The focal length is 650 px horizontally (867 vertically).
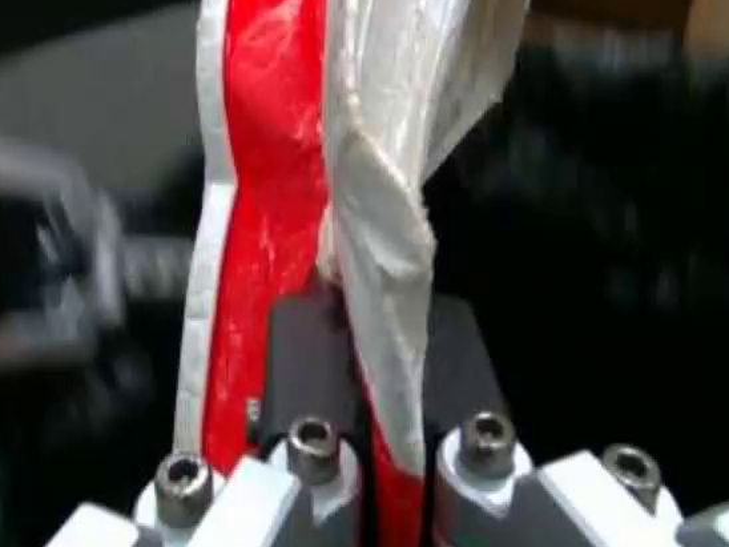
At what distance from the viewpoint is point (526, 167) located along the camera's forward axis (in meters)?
0.235

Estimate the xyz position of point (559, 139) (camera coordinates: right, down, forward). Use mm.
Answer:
(65, -34, 227)

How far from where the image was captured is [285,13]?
0.129m

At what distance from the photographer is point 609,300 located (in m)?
0.229

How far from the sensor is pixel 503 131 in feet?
0.768

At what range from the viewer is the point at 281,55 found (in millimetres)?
128

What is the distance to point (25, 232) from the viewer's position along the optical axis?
0.518 feet

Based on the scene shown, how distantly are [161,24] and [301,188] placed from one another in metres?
0.795

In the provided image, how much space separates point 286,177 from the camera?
0.128 m

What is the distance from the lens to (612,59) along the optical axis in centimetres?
21.2

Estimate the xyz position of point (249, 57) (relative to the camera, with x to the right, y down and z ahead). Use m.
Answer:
(-0.023, -0.032, 0.127)

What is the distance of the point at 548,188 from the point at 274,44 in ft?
0.436

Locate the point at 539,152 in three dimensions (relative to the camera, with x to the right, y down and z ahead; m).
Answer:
(0.060, -0.031, 0.231)

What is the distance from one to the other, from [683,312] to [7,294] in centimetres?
20.0

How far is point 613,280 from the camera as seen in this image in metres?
0.227
